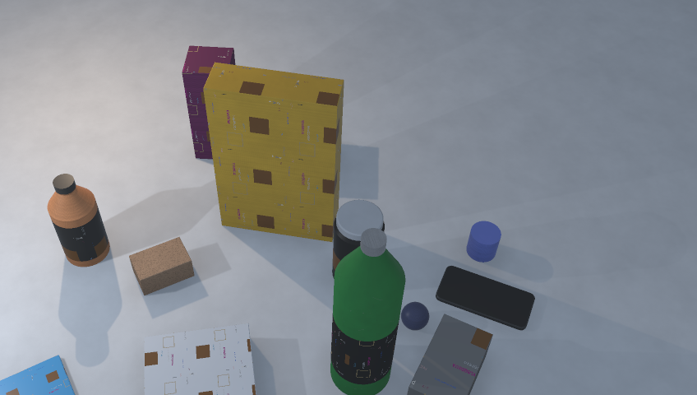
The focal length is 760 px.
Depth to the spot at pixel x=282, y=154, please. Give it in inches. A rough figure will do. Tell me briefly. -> Looks like 44 inches.
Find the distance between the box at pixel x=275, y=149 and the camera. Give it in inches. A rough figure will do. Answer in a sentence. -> Its depth is about 44 inches.
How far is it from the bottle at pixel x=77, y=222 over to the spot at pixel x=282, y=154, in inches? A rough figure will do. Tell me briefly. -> Close to 13 inches.
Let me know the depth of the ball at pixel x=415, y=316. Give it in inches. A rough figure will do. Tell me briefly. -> Maybe 45 inches.
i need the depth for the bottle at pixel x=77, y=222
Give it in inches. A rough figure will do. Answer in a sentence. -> It's roughly 45 inches from the lens.
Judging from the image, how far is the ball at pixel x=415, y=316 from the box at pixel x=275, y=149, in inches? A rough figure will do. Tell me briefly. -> Around 13 inches, point to point.
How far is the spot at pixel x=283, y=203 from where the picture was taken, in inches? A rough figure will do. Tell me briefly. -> 48 inches.
